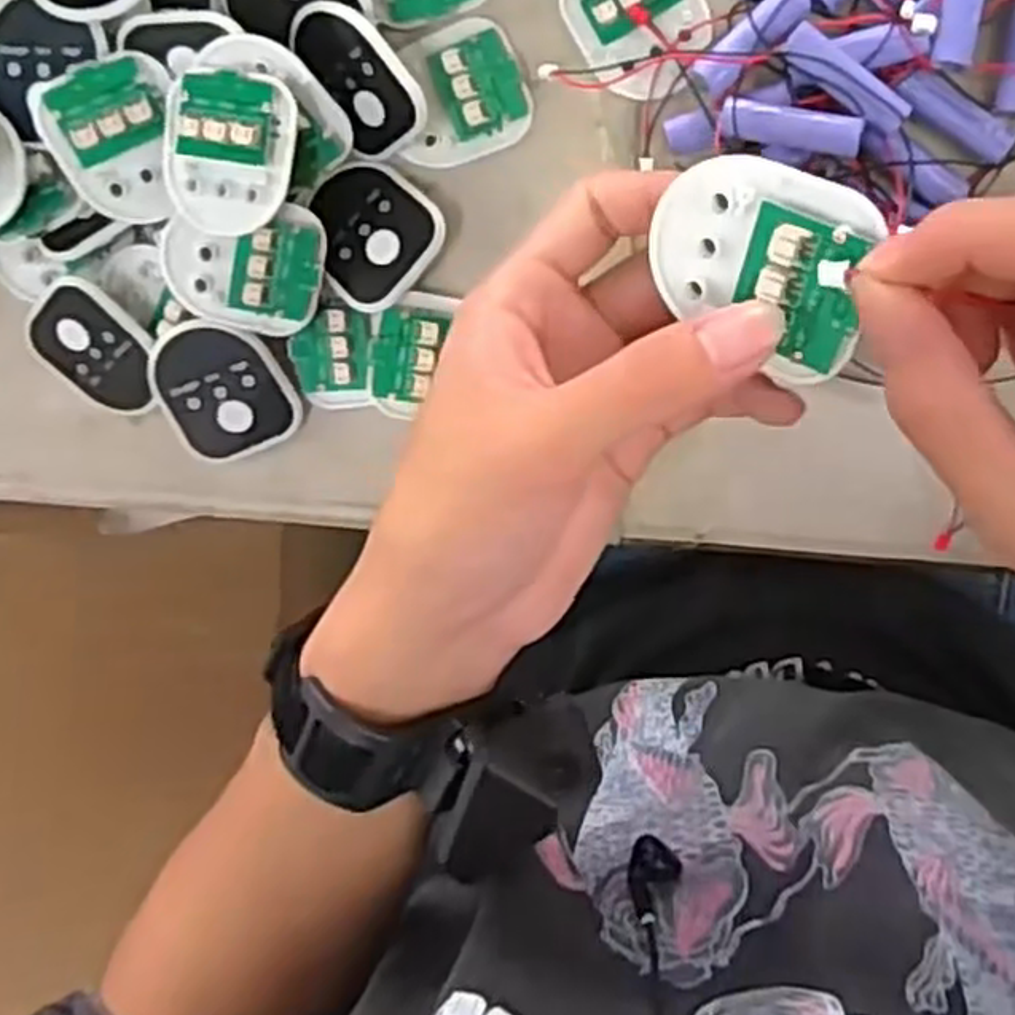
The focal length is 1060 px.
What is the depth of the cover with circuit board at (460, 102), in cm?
40.3
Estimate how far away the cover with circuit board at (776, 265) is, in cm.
25.3
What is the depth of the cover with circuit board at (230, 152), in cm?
38.0
